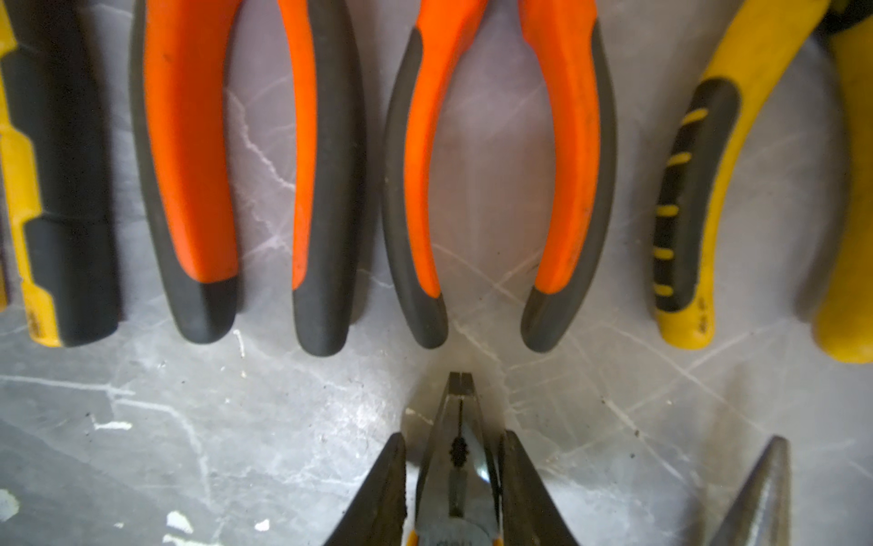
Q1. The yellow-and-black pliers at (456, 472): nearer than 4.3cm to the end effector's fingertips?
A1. yes

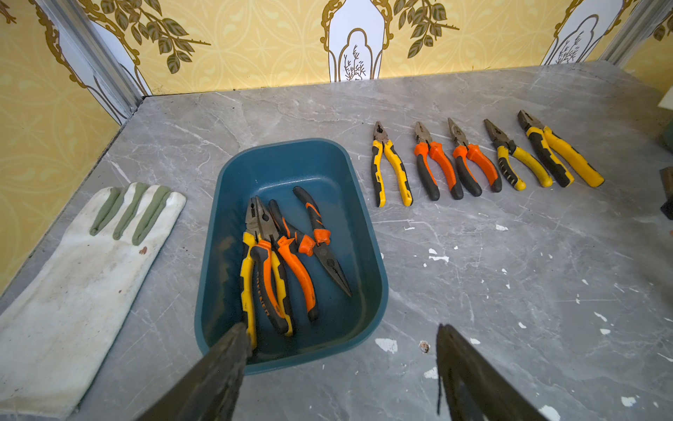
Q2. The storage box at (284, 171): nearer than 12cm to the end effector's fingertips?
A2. no

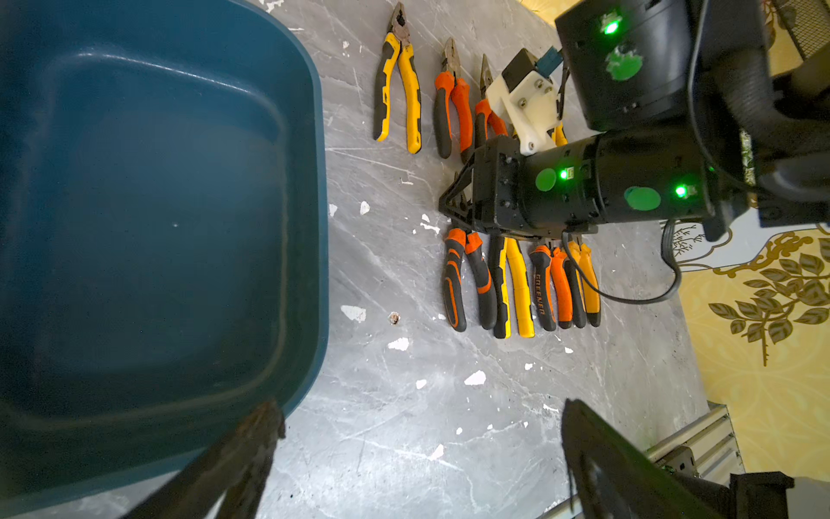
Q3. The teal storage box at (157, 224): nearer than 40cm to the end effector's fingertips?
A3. yes

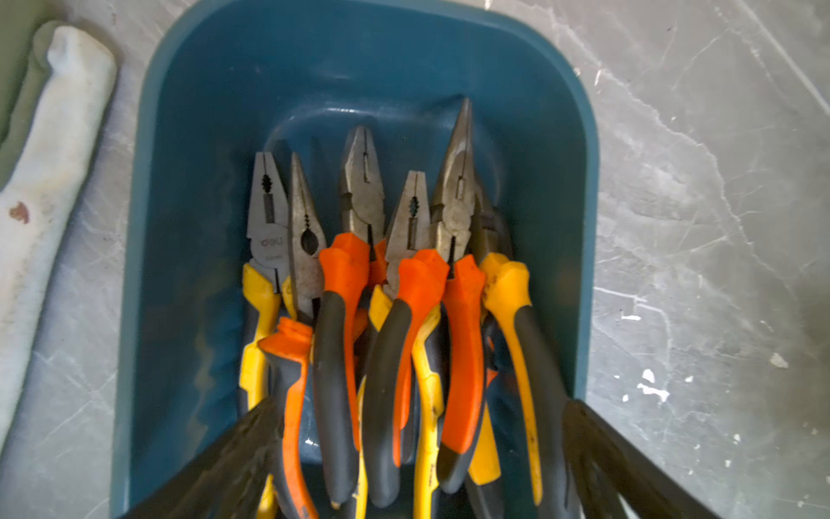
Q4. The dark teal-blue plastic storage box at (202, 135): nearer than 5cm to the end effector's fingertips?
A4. no

